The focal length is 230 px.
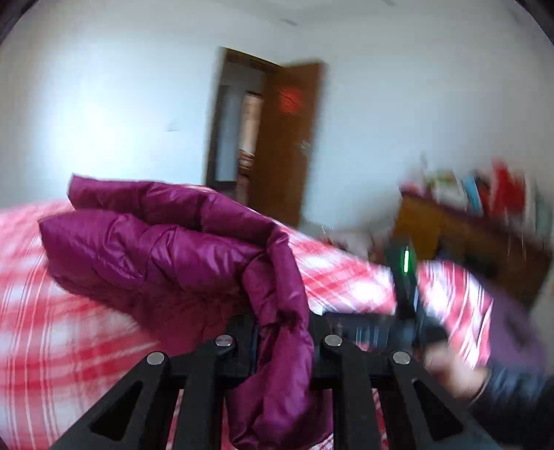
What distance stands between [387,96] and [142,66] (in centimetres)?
229.1

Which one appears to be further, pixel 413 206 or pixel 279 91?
pixel 279 91

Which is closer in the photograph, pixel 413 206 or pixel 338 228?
pixel 413 206

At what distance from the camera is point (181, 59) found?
66.02 inches

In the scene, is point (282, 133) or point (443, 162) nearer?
point (443, 162)

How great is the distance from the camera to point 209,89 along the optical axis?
79.42 inches

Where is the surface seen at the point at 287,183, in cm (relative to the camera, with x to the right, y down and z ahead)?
(12.9, -49.4, 266.2)

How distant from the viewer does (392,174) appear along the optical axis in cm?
180.0

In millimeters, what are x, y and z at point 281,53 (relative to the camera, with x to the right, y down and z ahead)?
(58, -2255, 2334)

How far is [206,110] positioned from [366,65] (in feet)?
5.61

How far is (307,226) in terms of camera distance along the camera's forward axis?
8.304ft

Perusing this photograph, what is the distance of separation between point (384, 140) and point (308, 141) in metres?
0.84

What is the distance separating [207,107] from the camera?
2.10 meters

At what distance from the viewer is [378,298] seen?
0.42m

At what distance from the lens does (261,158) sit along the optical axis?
2942 millimetres

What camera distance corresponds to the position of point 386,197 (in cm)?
189.3

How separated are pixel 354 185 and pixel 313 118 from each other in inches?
34.04

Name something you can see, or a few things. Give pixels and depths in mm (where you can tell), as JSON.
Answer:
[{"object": "wooden cabinet", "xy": [475, 227]}, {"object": "open brown door", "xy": [292, 140], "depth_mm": 2488}, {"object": "red-and-white plaid bed", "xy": [16, 316]}, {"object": "magenta puffer jacket", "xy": [155, 250]}]
